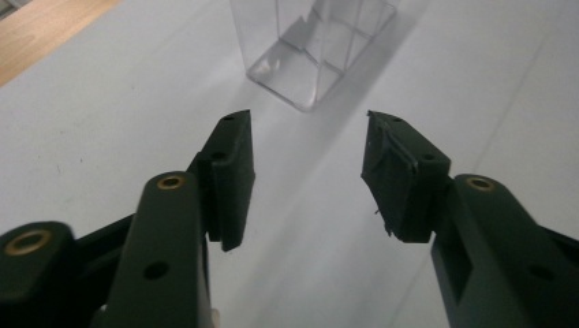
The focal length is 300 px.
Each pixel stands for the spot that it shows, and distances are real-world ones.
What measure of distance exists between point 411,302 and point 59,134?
242 millimetres

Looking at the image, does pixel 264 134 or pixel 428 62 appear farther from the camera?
pixel 428 62

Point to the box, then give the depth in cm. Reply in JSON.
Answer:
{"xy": [314, 47], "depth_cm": 22.3}

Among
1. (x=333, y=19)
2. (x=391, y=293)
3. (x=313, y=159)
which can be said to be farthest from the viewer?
(x=333, y=19)

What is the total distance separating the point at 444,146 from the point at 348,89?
0.240 feet

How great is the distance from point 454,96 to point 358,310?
0.506 ft

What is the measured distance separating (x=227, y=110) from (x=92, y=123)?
0.093 meters

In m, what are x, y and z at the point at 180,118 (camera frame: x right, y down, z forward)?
(-0.074, -0.031, 0.202)

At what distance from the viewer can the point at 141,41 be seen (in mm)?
233

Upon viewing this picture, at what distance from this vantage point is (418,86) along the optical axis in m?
0.208

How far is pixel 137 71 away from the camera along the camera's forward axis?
220 mm

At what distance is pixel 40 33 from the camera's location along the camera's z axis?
0.262m

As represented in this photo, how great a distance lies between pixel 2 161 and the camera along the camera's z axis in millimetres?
191

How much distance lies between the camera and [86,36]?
23.7cm

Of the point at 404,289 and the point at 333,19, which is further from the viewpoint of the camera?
the point at 333,19

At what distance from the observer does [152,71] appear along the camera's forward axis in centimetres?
22.0

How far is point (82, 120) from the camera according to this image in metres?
0.203

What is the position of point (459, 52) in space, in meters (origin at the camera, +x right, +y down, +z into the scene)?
(0.127, -0.083, 0.220)
